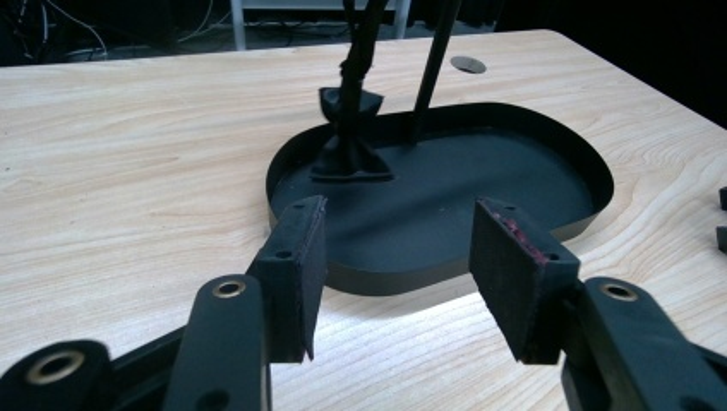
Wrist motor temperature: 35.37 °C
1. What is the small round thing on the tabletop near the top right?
It looks like a round grey cable grommet set into the table.
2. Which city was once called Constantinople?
Istanbul was once called Constantinople.
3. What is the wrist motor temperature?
The wrist motor temperature is 35.37 °C.
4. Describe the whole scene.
A dark, shallow tray with rounded ends sits on a light wood-grain table, with dark upright pieces rising from it, one of them with a bow-like shape. Two black gripper fingers reach in from the bottom of the view. The background is dark, with some cables and a pale frame visible.
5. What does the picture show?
The picture shows a black gripper in front of a dark rounded tray on a wood-grain table.
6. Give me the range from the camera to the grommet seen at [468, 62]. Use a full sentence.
The grommet seen at [468, 62] appears at a camera distance of 50.4 centimetres.
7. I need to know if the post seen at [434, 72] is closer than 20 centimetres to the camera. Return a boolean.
false
